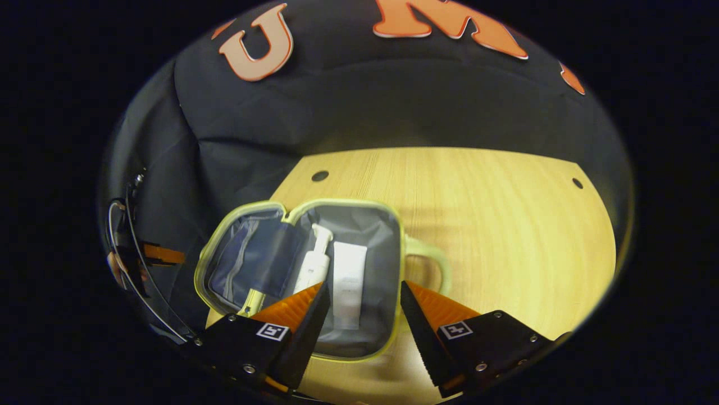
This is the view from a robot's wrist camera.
### How much distance separates the camera from point (x=468, y=256)? Answer in m. No need to be exact. Format: JSON
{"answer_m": 0.28}

### Of point (x=449, y=97) and point (x=462, y=151), is the latter farther from the camera? Format: JSON
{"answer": true}

### What's the depth to point (x=464, y=257)? Answer in m. No need to be exact. Format: JSON
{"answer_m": 0.28}

### how far away is point (x=365, y=79) from the camera in this shot
Answer in m. No need to be exact. Format: JSON
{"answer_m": 0.33}

### does point (x=432, y=167) sit closer to the lens than point (x=383, y=157) does
Format: JSON
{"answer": true}

